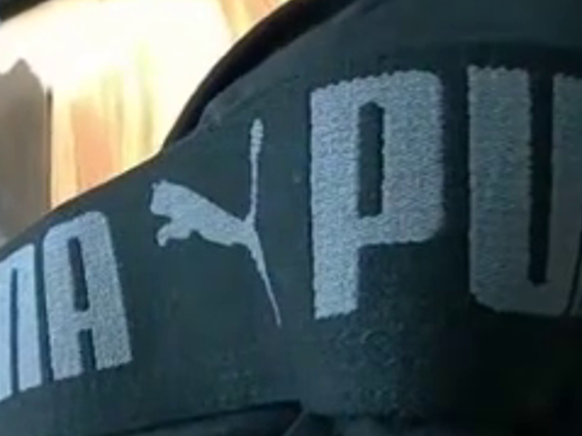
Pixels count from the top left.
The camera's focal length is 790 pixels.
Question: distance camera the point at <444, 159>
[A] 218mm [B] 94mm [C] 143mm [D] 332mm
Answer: B

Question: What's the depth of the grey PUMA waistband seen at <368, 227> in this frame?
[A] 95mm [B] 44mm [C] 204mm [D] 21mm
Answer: A

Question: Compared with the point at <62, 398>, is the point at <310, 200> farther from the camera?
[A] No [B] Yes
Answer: A

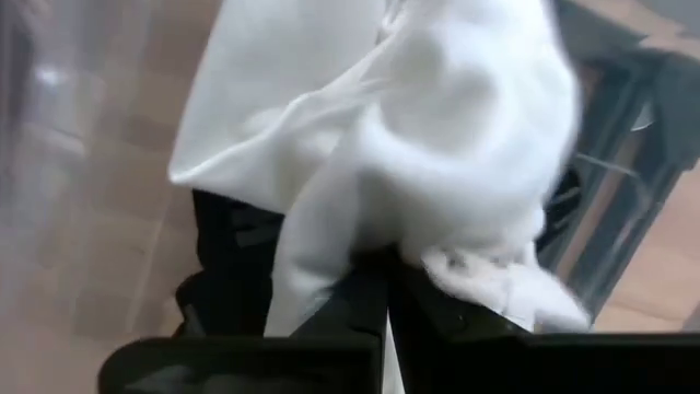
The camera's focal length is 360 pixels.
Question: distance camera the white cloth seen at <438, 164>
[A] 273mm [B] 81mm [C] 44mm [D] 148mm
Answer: B

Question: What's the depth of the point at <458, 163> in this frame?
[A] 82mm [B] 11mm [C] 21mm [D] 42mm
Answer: A

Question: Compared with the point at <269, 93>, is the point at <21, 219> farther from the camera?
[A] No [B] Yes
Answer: B

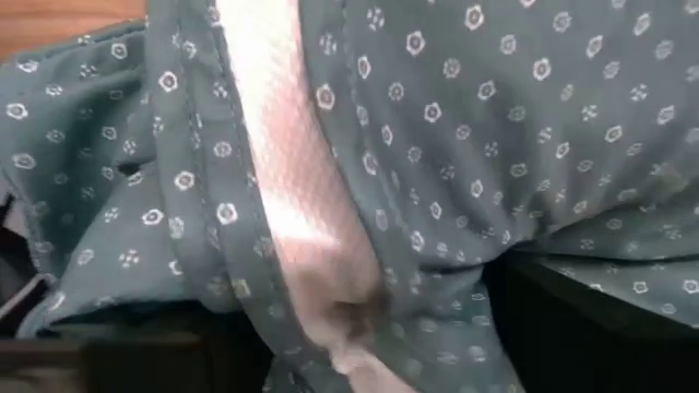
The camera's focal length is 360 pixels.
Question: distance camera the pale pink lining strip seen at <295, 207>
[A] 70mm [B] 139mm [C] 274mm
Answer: A

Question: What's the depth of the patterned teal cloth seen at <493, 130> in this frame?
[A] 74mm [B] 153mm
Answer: A

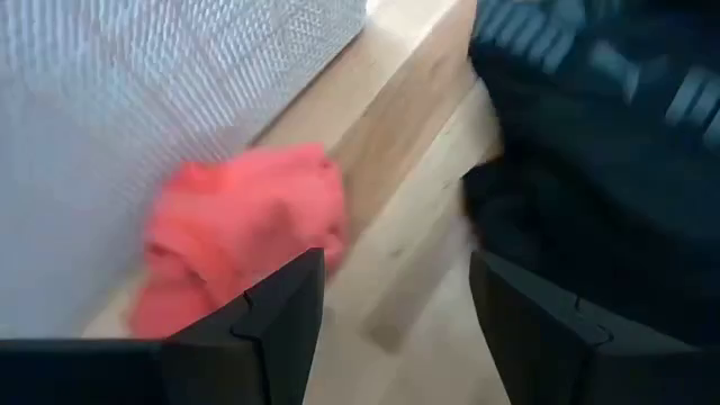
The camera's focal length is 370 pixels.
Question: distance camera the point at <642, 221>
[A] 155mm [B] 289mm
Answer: A

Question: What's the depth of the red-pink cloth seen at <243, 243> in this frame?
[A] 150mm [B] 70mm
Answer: A

